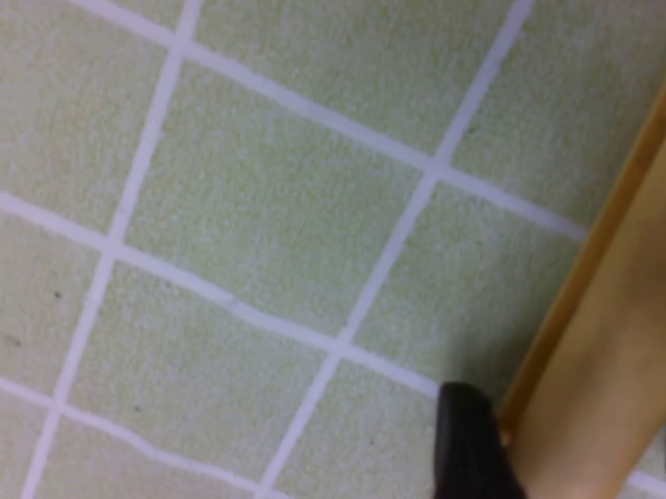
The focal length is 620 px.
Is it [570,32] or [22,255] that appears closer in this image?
[570,32]

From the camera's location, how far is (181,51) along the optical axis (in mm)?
102

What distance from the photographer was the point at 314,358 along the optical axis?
122 mm

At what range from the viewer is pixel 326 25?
99 millimetres

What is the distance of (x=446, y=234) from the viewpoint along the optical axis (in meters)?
0.110

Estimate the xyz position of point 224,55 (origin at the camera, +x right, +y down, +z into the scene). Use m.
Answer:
(-0.016, -0.032, 0.102)

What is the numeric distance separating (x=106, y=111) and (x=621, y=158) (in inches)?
3.37

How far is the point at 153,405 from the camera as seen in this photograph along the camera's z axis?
0.130m

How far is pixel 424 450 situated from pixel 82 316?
73 millimetres

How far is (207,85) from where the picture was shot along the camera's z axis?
0.341 ft

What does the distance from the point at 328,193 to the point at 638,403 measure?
0.058 meters

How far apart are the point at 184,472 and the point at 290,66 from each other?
0.289 ft

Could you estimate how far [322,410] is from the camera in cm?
12.6

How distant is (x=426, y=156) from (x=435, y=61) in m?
0.015

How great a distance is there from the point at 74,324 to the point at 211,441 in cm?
3.7

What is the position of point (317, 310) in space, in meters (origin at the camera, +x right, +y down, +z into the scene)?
(-0.001, 0.010, 0.118)

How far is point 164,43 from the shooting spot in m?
0.102

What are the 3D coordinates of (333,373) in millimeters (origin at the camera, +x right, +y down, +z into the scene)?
(2, 23, 123)

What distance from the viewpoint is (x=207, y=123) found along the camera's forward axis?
4.18 inches

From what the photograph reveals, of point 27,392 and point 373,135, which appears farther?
point 27,392
